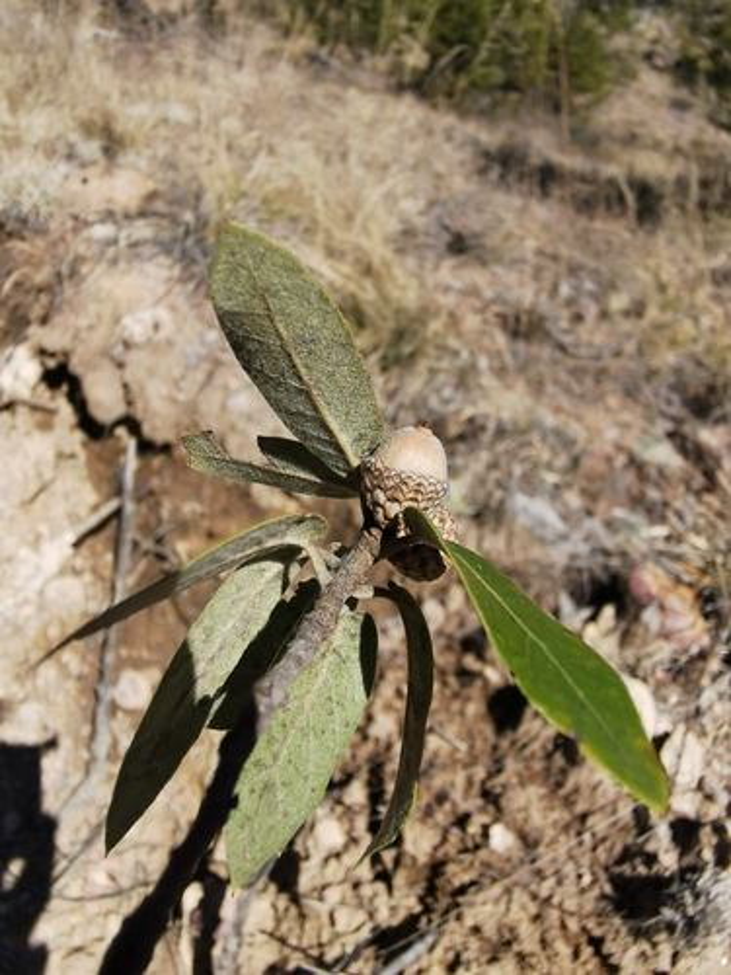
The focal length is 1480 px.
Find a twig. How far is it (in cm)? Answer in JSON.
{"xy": [110, 636], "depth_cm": 44.0}
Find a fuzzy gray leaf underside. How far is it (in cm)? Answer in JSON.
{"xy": [199, 685], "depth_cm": 23.3}
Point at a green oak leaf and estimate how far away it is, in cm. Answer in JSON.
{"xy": [560, 673], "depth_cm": 18.9}
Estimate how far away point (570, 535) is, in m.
0.50
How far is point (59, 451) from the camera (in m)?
0.50
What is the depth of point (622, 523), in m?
0.50
